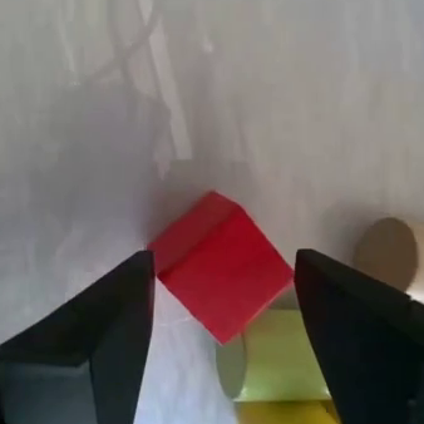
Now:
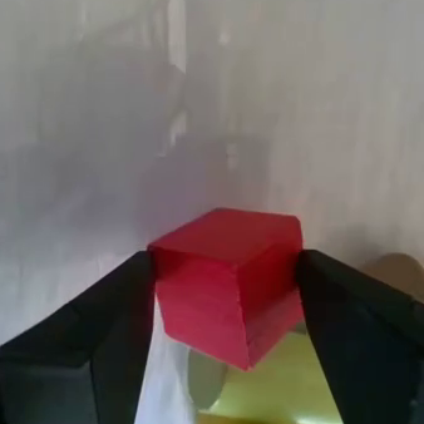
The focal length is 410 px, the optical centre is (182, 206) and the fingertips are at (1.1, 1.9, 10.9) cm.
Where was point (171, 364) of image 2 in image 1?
[201, 361]
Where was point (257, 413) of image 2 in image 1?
[285, 390]
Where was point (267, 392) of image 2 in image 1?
[287, 366]
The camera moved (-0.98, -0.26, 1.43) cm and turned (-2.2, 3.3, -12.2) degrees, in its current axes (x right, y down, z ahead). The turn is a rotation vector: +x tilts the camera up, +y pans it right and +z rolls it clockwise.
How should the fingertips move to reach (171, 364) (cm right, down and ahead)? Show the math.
In image 1: (201, 361)
Lens distortion: small
Corrected for the turn = (201, 361) rotated by (2.2, -3.3, 12.2) degrees = (146, 342)
Disparity in x = 146 - 171 = -25 px
Pixels from centre = 146 - 182 = -36 px
Depth = (focal length * move right - pixels from centre * move ahead) / disparity = (410 * (-0.98) - (-36) * 1.43) / (-25) = (-401.8 - (-51.48)) / (-25) = -350.32 / (-25) = 14.0 cm
Right of the camera = (x - centre x) * depth / focal length = (171 - 182) * 14.0 / 410 = -0.4 cm
Down from the camera = (y - centre y) * depth / focal length = (364 - 206) * 14.0 / 410 = 5.4 cm
From the fingertips = (right, down, depth) - fingertips = (-0.4, 5.4, 14.0) - (1.1, 1.9, 10.9) = (-1.5, 3.5, 3.1) cm
Is that point where the fingertips would close? no
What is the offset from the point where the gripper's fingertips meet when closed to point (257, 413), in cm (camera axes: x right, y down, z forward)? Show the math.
In image 1: (285, 390)
Lens distortion: small
Corrected for the turn = (285, 390) rotated by (2.2, -3.3, 12.2) degrees = (221, 384)
Disparity in x = 221 - 257 = -36 px
Pixels from centre = 221 - 182 = 39 px
Depth = (focal length * move right - pixels from centre * move ahead) / disparity = (410 * (-0.98) - 39 * 1.43) / (-36) = (-401.8 - 55.77) / (-36) = -457.57 / (-36) = 12.7 cm
Right of the camera = (x - centre x) * depth / focal length = (257 - 182) * 12.7 / 410 = 2.3 cm
Down from the camera = (y - centre y) * depth / focal length = (413 - 206) * 12.7 / 410 = 6.4 cm
From the fingertips = (right, down, depth) - fingertips = (2.3, 6.4, 12.7) - (1.1, 1.9, 10.9) = (1.2, 4.5, 1.8) cm
Is that point where the fingertips would close? no
